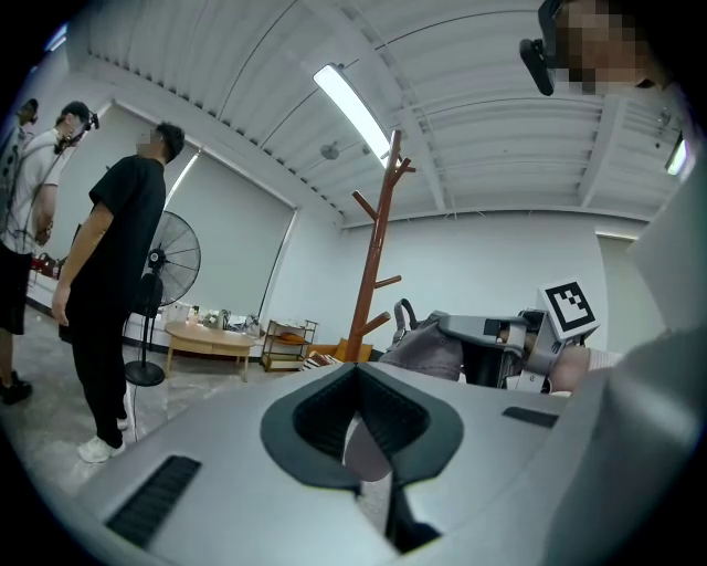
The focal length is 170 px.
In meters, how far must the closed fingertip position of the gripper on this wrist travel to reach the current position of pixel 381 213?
0.40

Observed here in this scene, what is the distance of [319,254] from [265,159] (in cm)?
178.2

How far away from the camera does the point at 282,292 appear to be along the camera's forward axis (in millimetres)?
2510

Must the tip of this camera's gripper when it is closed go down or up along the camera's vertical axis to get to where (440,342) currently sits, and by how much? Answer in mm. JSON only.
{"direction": "down", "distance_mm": 24}

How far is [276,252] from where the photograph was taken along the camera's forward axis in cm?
251.0

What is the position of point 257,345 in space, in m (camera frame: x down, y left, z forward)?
(0.915, 1.396, 2.152)

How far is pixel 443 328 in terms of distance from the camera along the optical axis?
0.19 m

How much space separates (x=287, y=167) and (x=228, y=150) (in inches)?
35.56

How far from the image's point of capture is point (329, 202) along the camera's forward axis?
9.548 ft

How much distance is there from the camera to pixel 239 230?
2.03 metres

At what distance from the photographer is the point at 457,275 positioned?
191.5 centimetres

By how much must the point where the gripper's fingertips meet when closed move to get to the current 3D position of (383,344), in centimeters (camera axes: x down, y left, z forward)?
(81.2, -41.2, 212.9)

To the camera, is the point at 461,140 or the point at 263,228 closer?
the point at 461,140

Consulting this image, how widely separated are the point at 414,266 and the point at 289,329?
2.13m

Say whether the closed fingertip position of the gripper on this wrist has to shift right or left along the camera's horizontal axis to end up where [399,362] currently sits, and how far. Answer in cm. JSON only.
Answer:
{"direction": "right", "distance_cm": 5.3}

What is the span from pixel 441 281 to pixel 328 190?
225.1 cm

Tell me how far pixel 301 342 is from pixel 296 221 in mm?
1922

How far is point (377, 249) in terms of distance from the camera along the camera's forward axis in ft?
1.32

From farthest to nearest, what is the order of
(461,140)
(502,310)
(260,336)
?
(260,336), (502,310), (461,140)

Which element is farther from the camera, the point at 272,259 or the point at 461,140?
the point at 272,259

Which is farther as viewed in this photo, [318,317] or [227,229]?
[318,317]

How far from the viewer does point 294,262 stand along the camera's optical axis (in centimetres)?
262.3

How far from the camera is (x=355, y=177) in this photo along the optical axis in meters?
2.17

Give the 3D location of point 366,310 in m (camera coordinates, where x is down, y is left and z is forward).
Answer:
(0.062, -0.028, 0.375)

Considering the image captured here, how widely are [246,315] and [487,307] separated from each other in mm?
3197

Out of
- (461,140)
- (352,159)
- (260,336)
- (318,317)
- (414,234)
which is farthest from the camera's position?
(318,317)

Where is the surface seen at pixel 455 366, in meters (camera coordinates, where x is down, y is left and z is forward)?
(0.106, -0.129, 0.179)
